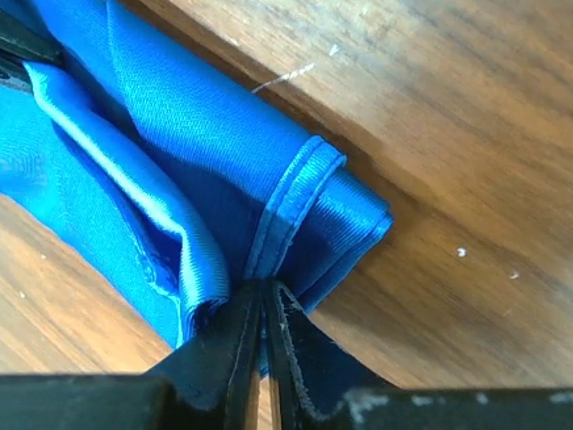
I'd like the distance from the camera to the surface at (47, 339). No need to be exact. It's about 26cm away.
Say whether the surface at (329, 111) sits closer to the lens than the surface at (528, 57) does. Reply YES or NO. NO
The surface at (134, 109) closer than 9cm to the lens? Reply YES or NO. NO
